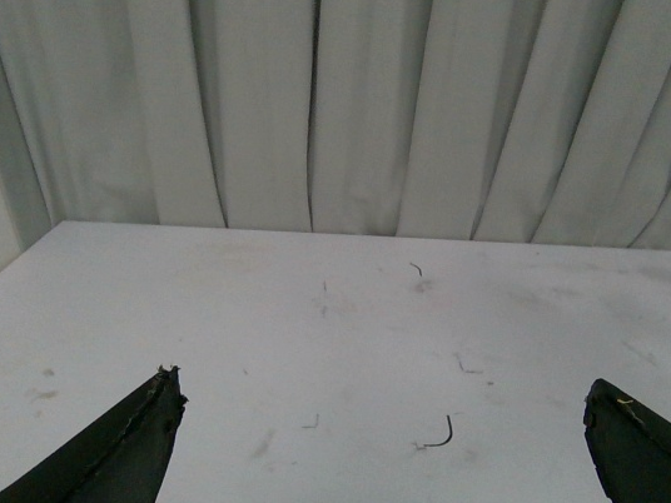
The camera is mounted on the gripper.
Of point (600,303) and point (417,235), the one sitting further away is point (417,235).
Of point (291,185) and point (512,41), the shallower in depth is point (512,41).
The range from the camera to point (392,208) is 67.3 centimetres.
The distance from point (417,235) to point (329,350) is 26.9 centimetres.
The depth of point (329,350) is 48.6 centimetres.
